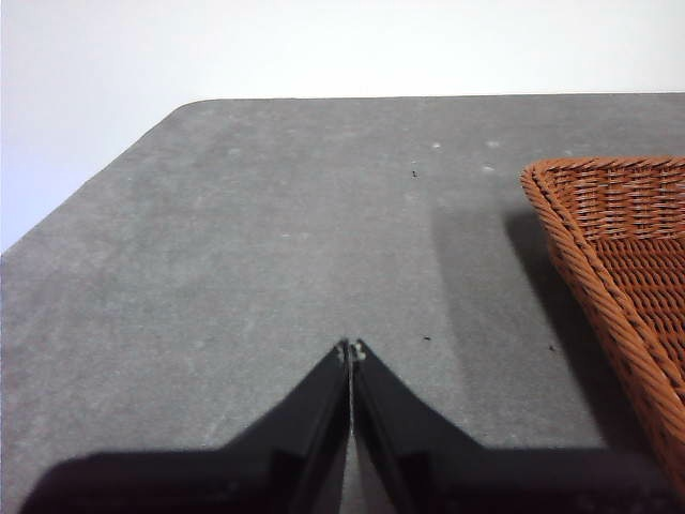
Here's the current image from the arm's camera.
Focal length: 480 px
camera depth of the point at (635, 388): 22.6 cm.
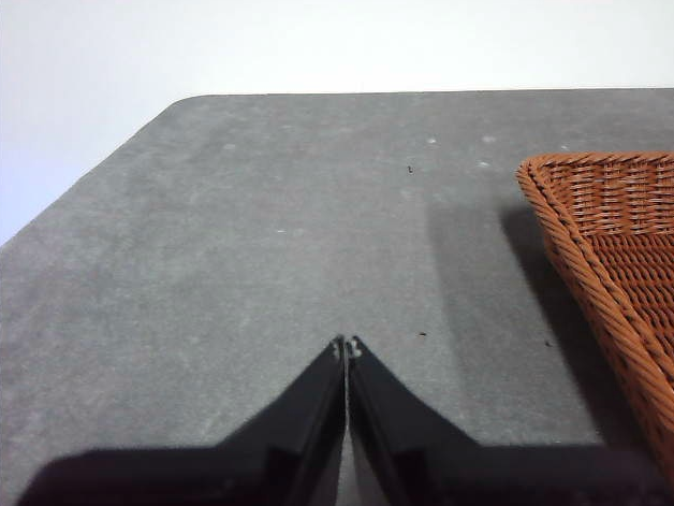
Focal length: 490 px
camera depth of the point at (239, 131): 60.9 cm.
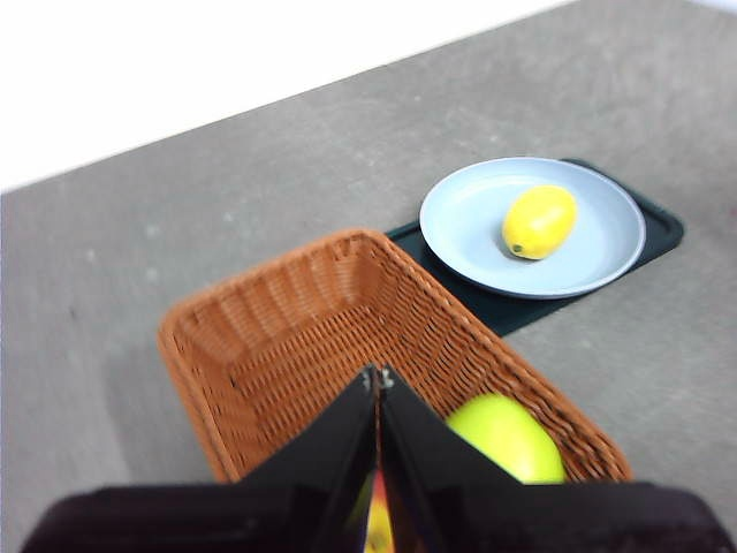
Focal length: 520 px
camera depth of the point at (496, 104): 69.8 cm.
